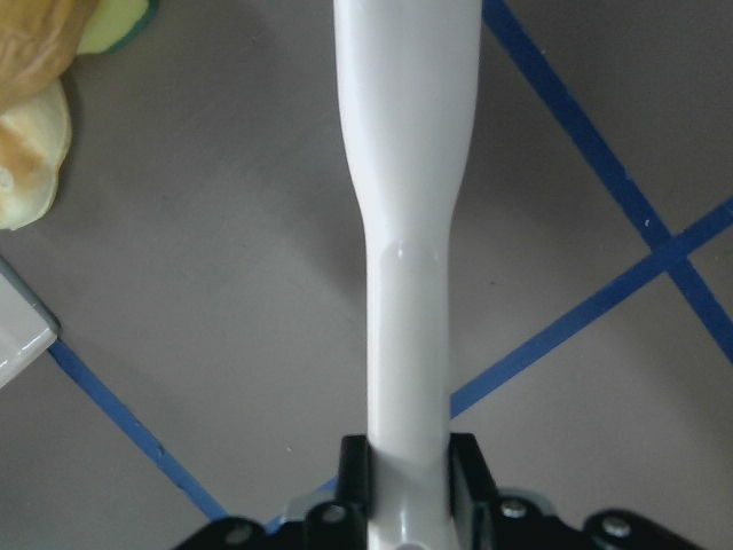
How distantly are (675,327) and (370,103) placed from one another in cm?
16.6

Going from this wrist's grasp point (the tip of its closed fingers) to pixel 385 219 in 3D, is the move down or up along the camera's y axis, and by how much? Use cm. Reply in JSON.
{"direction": "up", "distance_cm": 7.4}

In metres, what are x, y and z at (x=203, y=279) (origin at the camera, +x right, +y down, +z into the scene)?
(-0.073, 0.003, 0.228)

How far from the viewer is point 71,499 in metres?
0.26

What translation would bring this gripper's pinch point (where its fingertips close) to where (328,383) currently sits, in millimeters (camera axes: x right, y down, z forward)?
(-31, -10, 76)

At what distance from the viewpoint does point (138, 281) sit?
22.9cm

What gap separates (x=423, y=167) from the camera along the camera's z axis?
0.14m

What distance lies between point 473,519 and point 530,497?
1.4cm

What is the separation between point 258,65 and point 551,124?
116mm

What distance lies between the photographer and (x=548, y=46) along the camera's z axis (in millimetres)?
199

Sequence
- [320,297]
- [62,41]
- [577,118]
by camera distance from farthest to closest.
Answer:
[320,297], [577,118], [62,41]

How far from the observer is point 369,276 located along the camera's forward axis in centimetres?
14.7

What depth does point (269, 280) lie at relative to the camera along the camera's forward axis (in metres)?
0.23

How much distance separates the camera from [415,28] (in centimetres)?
13.4

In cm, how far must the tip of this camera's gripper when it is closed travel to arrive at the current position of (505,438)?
9.2

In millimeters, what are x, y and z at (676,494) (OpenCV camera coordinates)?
(137, 101, 238)

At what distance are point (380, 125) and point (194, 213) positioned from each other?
0.11 meters

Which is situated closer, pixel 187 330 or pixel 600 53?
pixel 600 53

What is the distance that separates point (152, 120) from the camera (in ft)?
0.70

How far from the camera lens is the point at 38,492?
25.7 cm

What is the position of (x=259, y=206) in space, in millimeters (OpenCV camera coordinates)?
(-47, -27, 219)

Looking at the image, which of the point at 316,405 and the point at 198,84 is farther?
the point at 316,405

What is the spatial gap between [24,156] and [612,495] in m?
0.29

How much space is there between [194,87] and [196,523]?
20.1 cm

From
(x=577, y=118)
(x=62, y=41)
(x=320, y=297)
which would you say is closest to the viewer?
(x=62, y=41)

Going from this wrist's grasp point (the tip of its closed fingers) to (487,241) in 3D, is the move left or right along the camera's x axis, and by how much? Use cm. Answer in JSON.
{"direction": "right", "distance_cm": 3.6}

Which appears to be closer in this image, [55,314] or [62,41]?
[62,41]
